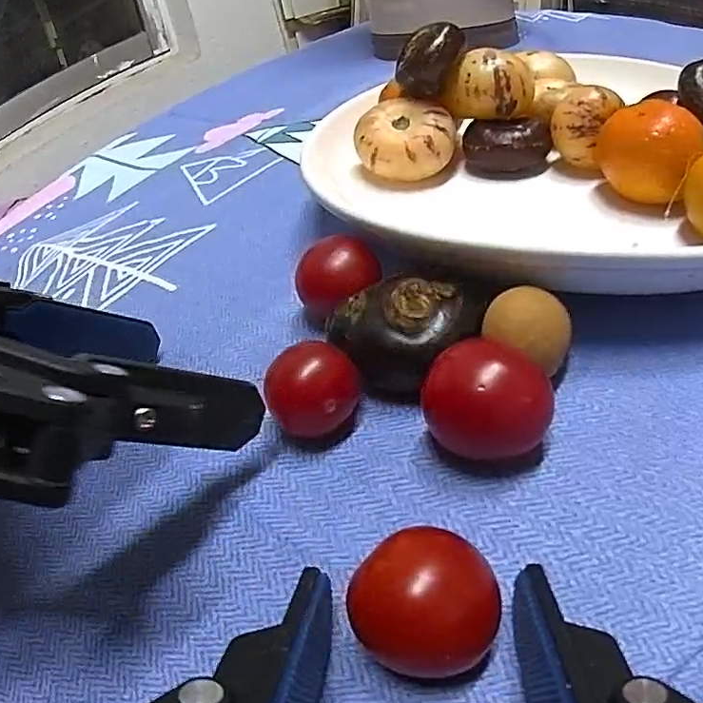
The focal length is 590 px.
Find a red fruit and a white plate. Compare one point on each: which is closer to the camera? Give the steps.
Red fruit: pixel (420, 602), depth ≈ 10.4 cm
White plate: pixel (558, 228), depth ≈ 21.4 cm
Comparison: 10.4 < 21.4
Closer to the camera: red fruit
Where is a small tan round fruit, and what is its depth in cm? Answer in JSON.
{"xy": [405, 143], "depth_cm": 23.3}
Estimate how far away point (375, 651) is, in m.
0.11
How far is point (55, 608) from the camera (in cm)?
13.7
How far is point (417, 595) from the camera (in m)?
0.10
